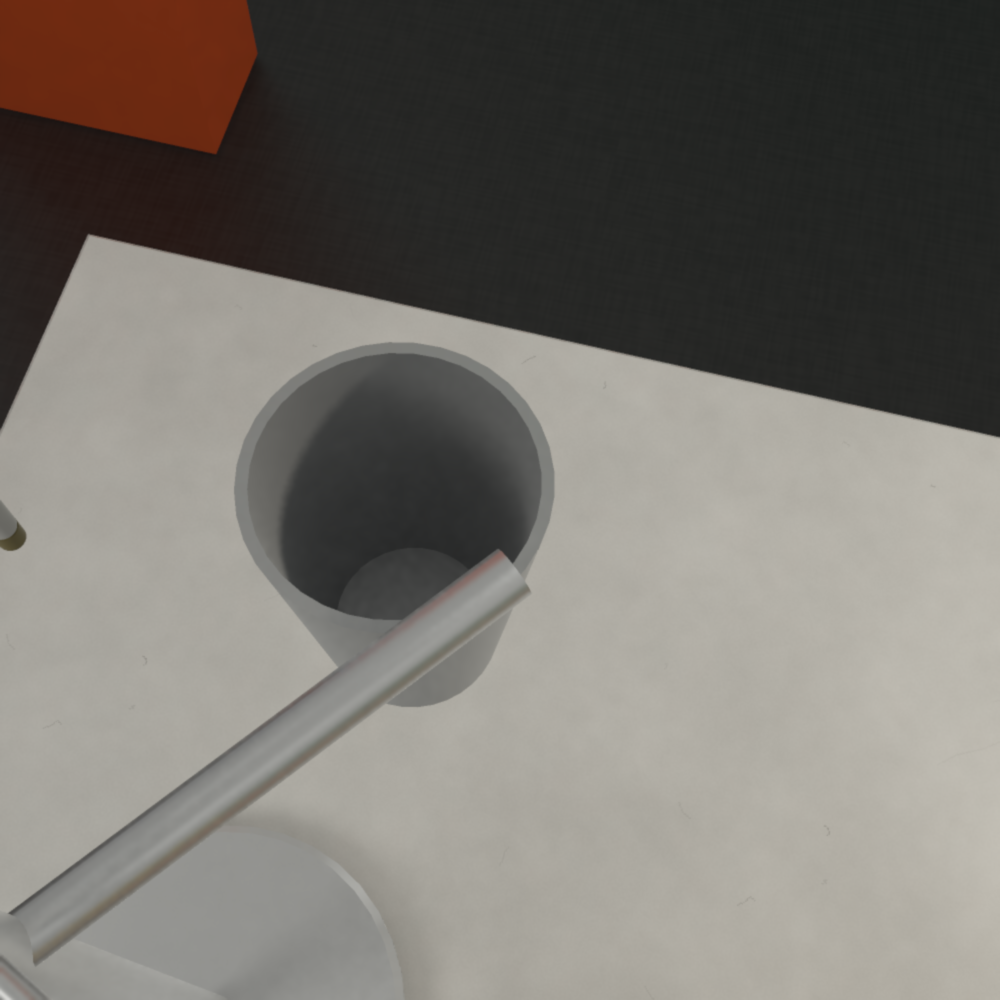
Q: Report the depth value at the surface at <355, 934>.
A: 19.9 inches
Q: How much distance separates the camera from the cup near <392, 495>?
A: 14.8 inches
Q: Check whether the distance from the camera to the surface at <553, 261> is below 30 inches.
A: No
